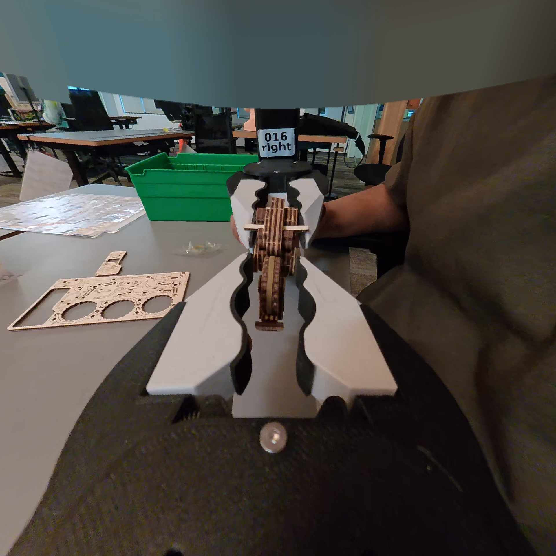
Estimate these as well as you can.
point (458, 140) farther than point (500, 230) by: 4.5 cm.
point (398, 356) depth: 7.2 cm.
farther object (the wooden model near (272, 261) | point (31, 197)): Point (31, 197).
